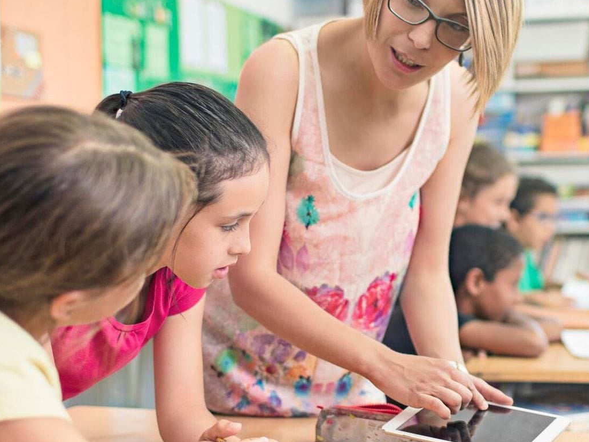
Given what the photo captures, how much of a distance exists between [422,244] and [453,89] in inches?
11.7

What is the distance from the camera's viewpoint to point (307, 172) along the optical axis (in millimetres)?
1504

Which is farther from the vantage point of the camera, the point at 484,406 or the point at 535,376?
the point at 535,376

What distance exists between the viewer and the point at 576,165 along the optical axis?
4.84 m

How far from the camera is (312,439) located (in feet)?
4.55

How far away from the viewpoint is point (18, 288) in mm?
853

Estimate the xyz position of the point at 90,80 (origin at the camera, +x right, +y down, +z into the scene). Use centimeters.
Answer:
(-72, -49, 319)

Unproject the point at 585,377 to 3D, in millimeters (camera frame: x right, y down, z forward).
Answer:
(760, 409, 2252)

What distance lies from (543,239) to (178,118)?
331 centimetres

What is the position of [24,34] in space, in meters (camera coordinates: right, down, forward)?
(-0.83, -0.57, 2.80)

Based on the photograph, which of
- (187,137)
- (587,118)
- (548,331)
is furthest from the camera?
(587,118)

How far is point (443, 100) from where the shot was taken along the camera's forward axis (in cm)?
157

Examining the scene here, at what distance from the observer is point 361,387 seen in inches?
65.6

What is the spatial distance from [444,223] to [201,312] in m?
0.51

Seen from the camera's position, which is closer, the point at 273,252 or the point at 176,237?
the point at 176,237

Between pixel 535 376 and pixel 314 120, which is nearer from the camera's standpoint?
pixel 314 120

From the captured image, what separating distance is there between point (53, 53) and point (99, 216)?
89.6 inches

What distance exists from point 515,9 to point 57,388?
879 millimetres

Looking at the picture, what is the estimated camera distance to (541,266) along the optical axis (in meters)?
4.83

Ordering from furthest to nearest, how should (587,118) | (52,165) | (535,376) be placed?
1. (587,118)
2. (535,376)
3. (52,165)

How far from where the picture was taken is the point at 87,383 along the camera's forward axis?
1321 mm

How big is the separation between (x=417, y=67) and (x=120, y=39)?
2184mm

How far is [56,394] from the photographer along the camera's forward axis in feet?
2.76
